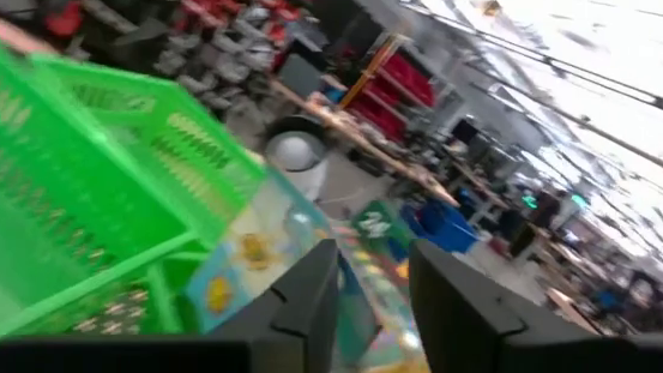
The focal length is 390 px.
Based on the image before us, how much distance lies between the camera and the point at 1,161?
195 millimetres

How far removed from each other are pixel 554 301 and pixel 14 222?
2.665 m

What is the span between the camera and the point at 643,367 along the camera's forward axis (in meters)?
0.034

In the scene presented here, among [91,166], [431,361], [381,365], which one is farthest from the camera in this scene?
[91,166]

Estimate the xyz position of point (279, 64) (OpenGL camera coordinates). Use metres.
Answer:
(-0.299, 0.708, -2.253)

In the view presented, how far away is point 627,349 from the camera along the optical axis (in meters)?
0.034

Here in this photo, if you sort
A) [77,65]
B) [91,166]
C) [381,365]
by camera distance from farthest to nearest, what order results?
1. [77,65]
2. [91,166]
3. [381,365]

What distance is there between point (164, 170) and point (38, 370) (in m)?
0.277

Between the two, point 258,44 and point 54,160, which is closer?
point 54,160

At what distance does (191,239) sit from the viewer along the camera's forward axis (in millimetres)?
169

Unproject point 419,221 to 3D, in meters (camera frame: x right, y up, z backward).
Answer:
(0.744, -0.296, -3.302)

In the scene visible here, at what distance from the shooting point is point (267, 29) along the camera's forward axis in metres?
2.175

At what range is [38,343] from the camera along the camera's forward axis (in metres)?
0.034

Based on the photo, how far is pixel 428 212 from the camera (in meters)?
3.287

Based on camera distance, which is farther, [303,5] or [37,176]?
[303,5]

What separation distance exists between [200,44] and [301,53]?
55.1cm

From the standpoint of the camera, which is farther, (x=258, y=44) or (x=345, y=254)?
(x=258, y=44)

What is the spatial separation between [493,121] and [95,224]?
4.888m

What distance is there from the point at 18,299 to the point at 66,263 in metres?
0.025

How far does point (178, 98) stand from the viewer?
297 mm

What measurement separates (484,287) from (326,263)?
0.033 metres

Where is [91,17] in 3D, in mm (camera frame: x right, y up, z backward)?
(-260, 183, -419)

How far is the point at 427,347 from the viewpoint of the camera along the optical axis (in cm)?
8.9
